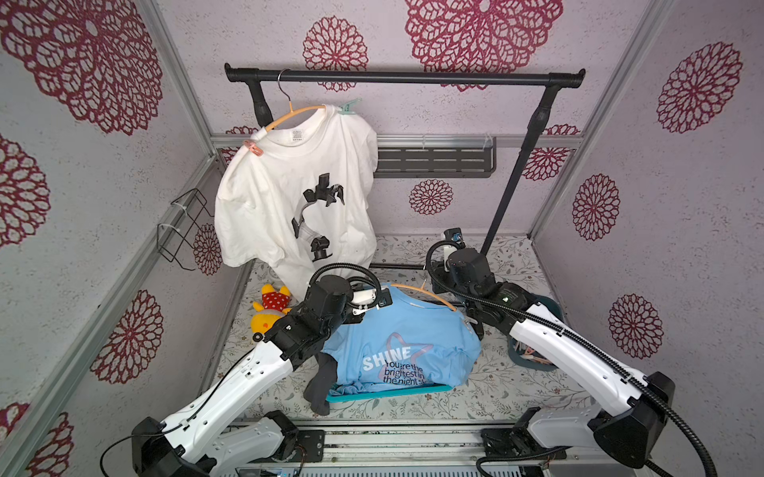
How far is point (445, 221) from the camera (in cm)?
123.3
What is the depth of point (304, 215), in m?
0.797
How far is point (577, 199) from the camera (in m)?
1.022
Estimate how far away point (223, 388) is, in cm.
44.1
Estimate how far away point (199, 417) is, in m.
0.413
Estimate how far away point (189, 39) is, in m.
0.752
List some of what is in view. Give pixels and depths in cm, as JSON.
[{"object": "mint green clothespin", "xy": [345, 109], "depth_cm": 68.3}, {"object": "pink clothespin", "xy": [254, 149], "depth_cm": 58.1}, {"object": "white t-shirt", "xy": [294, 203], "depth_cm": 73.7}, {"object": "wooden hanger with metal hook", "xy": [293, 112], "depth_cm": 61.2}, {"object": "teal perforated tray", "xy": [363, 395], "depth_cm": 76.7}, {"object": "yellow plush toy", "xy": [273, 302], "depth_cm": 95.8}]
